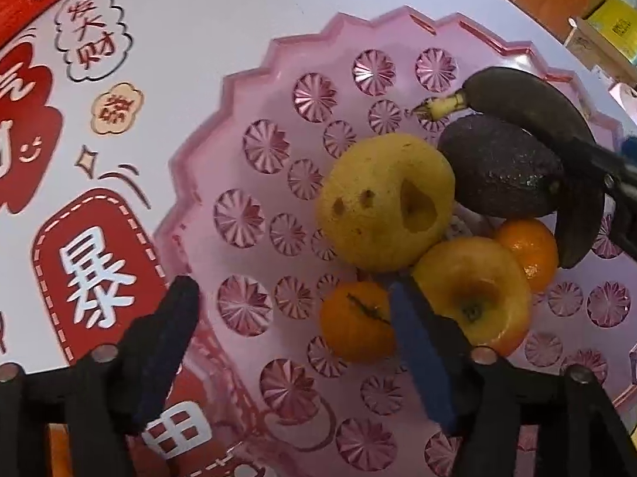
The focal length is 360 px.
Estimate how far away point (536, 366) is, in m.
0.142
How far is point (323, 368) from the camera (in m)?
0.153
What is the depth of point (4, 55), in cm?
33.3
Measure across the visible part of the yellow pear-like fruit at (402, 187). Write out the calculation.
Physical size ≈ 6.9 cm
Edges: (332, 247), (442, 154)
Size in pixels = √((442 − 332)² + (247 − 154)²) = 144 px
